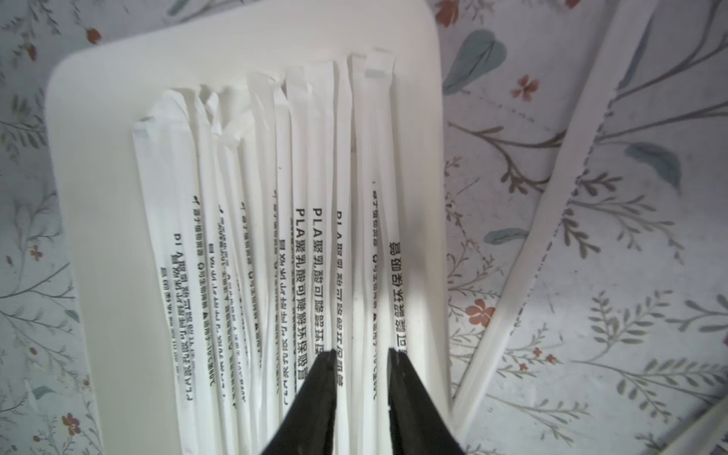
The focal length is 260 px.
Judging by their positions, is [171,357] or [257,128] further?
[171,357]

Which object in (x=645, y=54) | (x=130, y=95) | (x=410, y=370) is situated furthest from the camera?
(x=130, y=95)

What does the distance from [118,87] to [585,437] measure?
290 mm

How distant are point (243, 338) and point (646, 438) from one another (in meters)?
0.210

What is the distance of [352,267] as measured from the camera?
0.137 meters

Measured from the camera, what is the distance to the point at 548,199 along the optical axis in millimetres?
119

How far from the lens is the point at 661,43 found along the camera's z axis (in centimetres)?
10.4

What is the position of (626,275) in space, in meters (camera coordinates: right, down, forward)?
(0.121, 0.022, 0.115)

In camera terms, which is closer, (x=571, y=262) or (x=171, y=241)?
(x=571, y=262)

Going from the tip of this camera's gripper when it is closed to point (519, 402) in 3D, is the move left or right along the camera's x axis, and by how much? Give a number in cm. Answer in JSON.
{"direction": "right", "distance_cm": 8.2}

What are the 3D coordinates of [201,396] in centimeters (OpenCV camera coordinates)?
(-10.0, 10.2, 16.1)

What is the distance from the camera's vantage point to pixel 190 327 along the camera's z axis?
0.519 ft

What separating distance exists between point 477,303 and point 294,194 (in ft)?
0.356

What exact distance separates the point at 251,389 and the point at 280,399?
0.062 feet

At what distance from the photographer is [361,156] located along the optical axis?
129mm

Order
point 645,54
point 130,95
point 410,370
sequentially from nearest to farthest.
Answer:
point 410,370, point 645,54, point 130,95

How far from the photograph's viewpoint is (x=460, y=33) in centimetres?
12.0

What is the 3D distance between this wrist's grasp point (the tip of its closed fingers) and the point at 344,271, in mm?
51

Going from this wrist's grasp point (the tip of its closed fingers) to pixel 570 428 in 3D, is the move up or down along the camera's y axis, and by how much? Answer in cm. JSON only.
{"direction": "down", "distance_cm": 4.4}

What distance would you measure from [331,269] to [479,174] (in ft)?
0.287

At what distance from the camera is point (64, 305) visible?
8.03 inches

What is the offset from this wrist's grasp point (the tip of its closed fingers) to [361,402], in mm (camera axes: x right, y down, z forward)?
(0, 44, 50)

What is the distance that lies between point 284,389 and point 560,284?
0.516ft

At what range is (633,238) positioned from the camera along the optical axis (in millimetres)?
113

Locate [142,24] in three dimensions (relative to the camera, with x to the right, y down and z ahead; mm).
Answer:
(-130, -112, 152)

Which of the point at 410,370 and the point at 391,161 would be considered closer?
the point at 410,370

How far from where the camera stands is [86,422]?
0.207m
